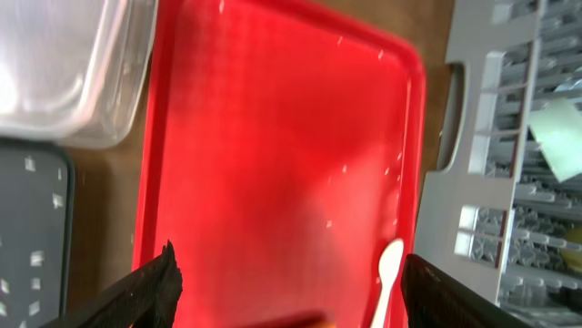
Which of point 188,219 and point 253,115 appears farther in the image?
point 253,115

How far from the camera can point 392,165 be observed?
13.86 inches

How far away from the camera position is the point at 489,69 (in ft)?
1.15

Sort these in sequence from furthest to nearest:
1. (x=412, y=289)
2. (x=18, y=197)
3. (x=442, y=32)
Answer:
(x=442, y=32), (x=18, y=197), (x=412, y=289)

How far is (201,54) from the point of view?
24.4 centimetres

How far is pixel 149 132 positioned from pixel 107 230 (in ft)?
0.26

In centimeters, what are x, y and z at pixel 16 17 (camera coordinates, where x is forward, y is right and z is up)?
(18.7, -17.5, 9.4)

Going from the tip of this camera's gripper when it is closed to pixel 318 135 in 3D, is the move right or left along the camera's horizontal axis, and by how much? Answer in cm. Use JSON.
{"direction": "right", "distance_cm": 2.9}

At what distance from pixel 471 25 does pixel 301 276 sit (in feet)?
1.24

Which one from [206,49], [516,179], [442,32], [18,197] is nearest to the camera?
[18,197]

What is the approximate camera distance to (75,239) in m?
0.21

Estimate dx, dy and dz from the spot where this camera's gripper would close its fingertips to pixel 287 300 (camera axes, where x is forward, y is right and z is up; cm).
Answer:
(19.3, -0.2, -9.9)

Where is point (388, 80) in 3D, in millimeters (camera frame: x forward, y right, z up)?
(347, 115, 99)

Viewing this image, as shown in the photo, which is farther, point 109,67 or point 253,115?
point 253,115

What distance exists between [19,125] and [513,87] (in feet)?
1.47

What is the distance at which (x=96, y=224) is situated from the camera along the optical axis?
0.700ft

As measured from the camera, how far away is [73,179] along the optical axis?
8.07 inches

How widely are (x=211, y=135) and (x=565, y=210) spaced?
0.56m

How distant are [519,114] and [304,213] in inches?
10.05

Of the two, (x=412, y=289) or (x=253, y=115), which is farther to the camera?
(x=253, y=115)

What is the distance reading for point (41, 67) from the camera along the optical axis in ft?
0.64

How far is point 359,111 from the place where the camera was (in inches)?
12.85

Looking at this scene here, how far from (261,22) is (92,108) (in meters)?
0.16

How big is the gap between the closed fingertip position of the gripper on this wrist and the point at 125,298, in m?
0.05

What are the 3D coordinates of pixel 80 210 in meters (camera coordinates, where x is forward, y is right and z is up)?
(0.209, -0.150, -0.033)

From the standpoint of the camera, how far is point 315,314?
11.97 inches

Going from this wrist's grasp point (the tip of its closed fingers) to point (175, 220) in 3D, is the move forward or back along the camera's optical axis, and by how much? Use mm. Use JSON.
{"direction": "forward", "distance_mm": 142}
